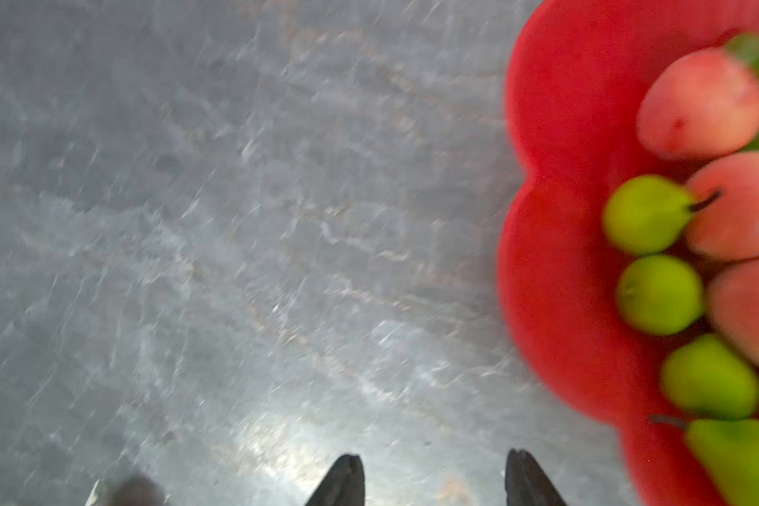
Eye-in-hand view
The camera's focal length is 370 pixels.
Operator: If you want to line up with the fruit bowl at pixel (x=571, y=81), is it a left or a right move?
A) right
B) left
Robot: A
